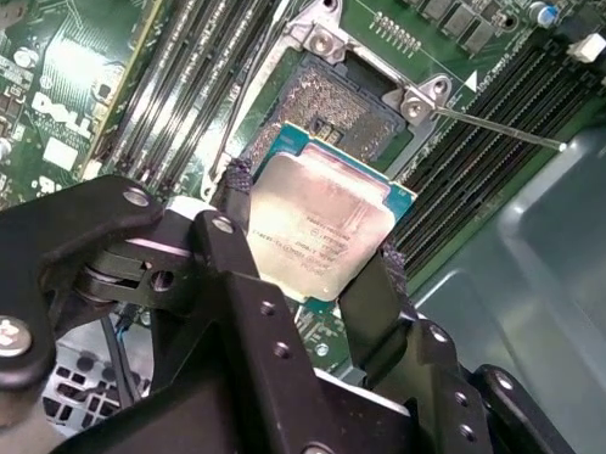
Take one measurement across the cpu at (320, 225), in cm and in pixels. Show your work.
Real size ~ 4.2 cm
Endpoints: (252, 186), (371, 255)
Apparent size = sqrt((371 - 252)**2 + (255 - 186)**2) = 138 px
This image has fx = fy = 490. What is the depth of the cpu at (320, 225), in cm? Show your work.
Depth = focal length * real size / apparent size = 490 * 4.2 / 138 = 14.9 cm
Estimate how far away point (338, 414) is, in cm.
8.2
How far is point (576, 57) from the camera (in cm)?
17.4
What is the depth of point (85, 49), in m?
0.193
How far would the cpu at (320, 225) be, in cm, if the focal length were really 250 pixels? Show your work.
Depth = focal length * real size / apparent size = 250 * 4.2 / 138 = 7.6 cm
